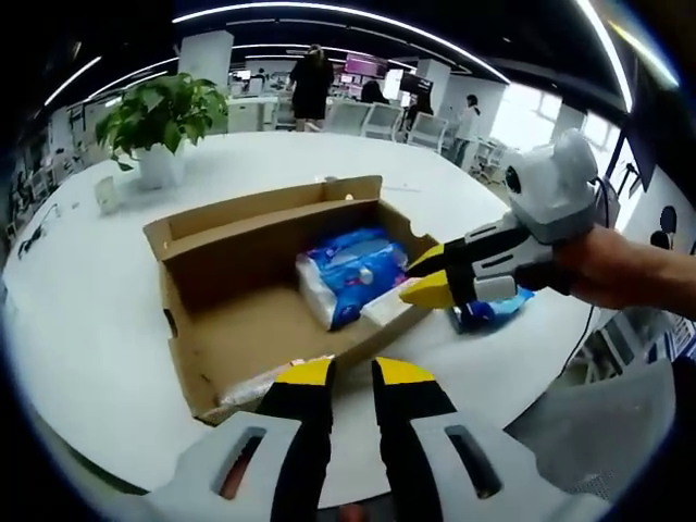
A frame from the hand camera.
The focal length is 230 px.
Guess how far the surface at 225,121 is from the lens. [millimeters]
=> 458 millimeters
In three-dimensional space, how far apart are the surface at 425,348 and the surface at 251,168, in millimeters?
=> 595 millimeters
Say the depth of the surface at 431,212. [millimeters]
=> 526 millimeters
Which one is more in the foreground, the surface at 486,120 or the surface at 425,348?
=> The surface at 425,348
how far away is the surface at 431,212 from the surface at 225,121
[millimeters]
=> 591 millimeters
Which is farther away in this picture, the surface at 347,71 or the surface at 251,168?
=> The surface at 347,71
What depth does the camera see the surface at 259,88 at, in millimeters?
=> 3778 millimeters
